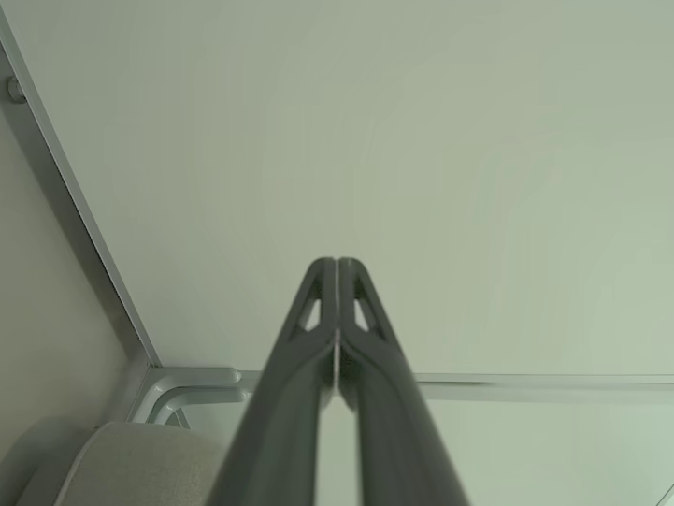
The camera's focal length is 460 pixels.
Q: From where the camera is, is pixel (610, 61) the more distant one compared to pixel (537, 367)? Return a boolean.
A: false
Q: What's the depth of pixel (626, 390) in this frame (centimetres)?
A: 85.1 centimetres
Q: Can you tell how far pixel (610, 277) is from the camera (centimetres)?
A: 68.6 centimetres
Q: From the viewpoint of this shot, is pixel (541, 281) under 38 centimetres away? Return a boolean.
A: false
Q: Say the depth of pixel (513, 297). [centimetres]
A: 72.9 centimetres
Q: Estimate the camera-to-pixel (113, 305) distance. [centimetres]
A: 87.3 centimetres
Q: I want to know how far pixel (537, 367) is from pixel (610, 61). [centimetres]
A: 53.4 centimetres
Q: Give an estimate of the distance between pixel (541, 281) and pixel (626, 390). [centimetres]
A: 34.3 centimetres
